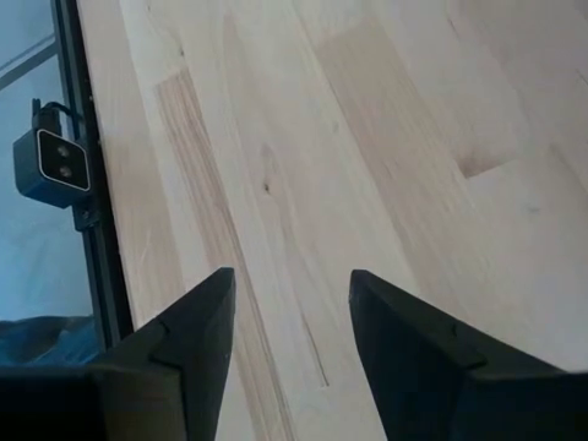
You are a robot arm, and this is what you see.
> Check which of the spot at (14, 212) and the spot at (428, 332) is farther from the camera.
the spot at (14, 212)
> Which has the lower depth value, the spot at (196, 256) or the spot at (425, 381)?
the spot at (425, 381)
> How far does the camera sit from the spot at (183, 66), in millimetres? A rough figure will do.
315 millimetres
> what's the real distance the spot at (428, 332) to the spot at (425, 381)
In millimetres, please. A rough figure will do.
8 millimetres
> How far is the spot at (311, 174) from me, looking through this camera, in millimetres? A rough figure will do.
261 millimetres
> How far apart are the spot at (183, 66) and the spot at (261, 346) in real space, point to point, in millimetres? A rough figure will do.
226 millimetres
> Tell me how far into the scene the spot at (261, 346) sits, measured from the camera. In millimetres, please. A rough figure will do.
243 millimetres
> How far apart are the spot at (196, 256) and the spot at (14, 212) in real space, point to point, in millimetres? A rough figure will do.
1580 millimetres
